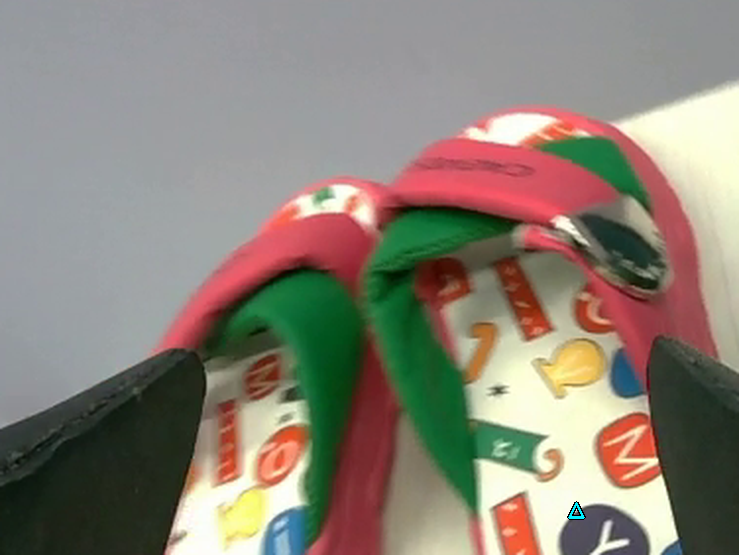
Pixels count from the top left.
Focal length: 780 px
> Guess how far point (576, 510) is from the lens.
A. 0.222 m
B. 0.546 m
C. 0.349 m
A
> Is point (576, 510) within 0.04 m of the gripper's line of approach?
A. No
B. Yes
A
